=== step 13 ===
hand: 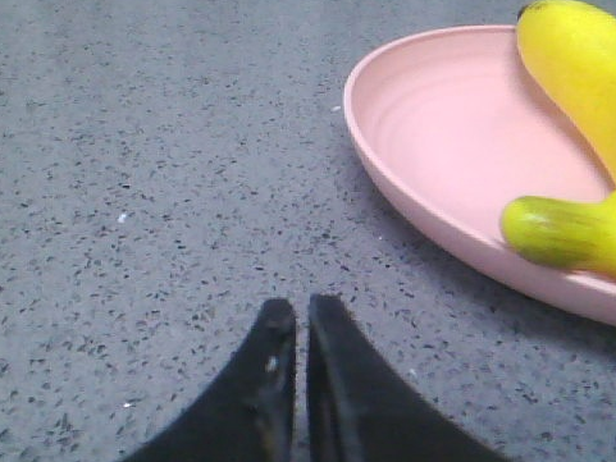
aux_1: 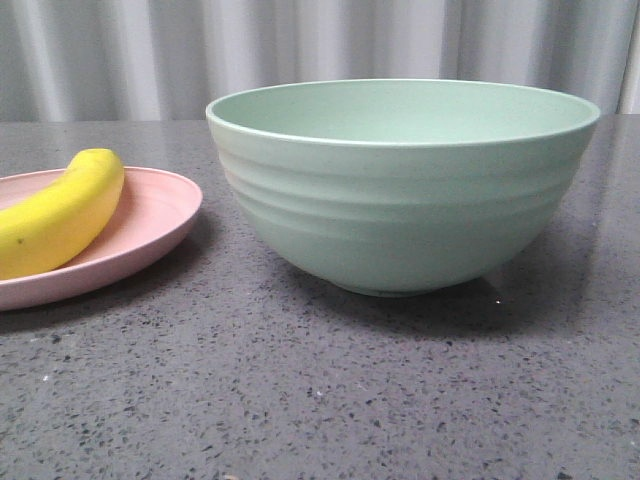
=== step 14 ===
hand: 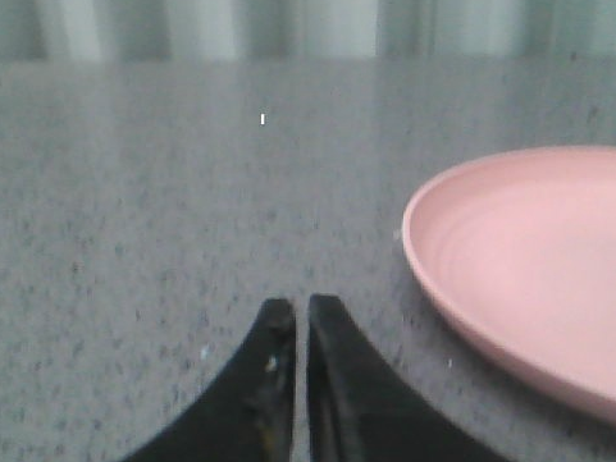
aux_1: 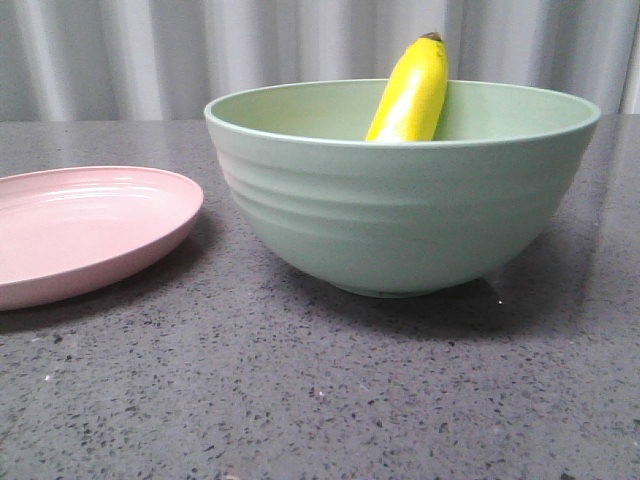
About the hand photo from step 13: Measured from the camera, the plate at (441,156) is 255 mm away.
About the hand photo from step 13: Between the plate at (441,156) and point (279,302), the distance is 157 mm.
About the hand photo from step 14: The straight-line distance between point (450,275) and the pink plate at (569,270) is 53 mm.
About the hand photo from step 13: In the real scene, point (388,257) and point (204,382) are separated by 75 mm, point to point.
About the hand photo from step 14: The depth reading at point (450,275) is 265 mm.
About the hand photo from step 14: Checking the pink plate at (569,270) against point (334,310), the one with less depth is point (334,310).
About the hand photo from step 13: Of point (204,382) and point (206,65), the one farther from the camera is point (206,65).
